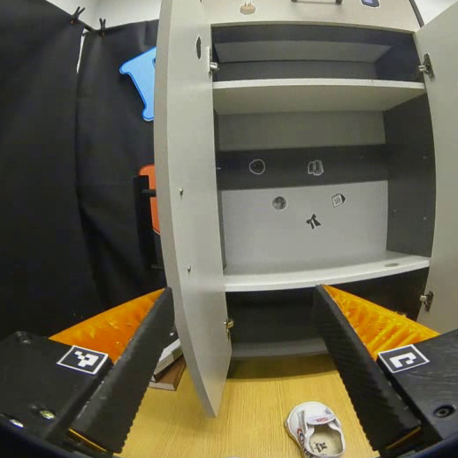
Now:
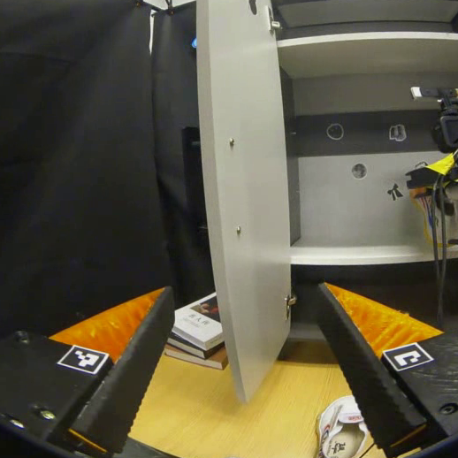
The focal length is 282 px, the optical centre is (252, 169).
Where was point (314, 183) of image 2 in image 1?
[237, 215]
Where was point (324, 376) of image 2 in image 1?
[275, 389]
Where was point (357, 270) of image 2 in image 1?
[284, 293]
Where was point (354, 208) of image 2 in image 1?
[276, 237]
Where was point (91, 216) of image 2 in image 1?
[17, 246]
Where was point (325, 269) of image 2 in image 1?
[255, 294]
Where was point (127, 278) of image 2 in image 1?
[57, 310]
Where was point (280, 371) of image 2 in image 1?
[231, 388]
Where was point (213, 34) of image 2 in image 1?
[170, 86]
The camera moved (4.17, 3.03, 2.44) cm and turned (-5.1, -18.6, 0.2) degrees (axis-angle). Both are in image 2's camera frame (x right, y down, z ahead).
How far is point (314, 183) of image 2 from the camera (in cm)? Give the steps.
Match in image 1: (237, 215)
Lens distortion: too large to triangulate
Depth by eye ~ 67.9 cm
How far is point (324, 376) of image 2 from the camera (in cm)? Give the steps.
Match in image 1: (275, 389)
Lens distortion: too large to triangulate
Depth by eye ~ 43.1 cm
